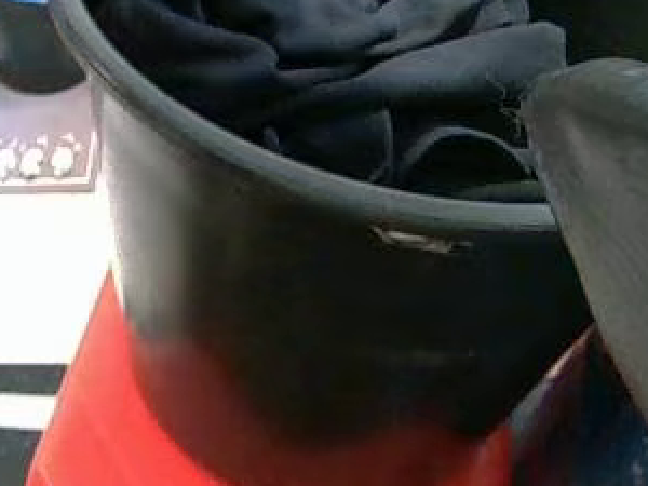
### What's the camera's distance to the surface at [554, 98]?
4.0 inches

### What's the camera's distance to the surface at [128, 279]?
16.5 inches

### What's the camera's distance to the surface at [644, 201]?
3.3 inches

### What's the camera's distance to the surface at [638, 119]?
3.3 inches

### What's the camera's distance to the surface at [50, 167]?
49.6 inches

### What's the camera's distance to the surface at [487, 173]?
15.3 inches

